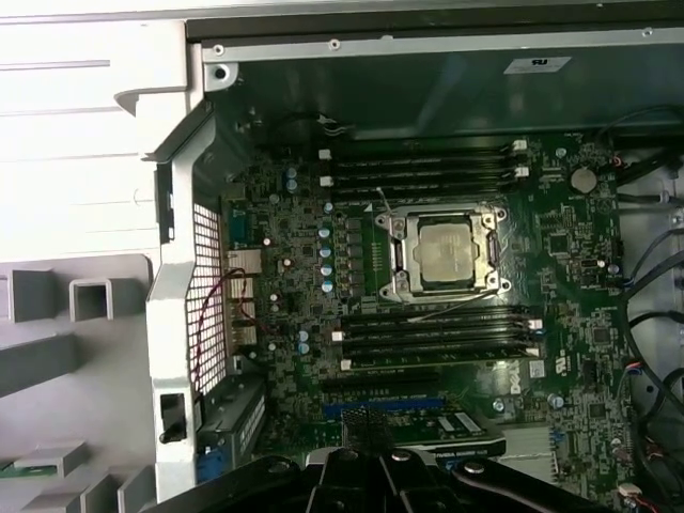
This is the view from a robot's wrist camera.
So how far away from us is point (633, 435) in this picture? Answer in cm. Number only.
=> 32.5
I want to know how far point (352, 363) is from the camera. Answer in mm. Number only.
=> 319
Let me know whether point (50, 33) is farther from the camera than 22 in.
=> No
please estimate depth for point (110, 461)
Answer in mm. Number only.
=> 333
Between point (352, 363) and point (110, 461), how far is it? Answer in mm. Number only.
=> 209
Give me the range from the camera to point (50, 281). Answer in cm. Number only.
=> 33.6
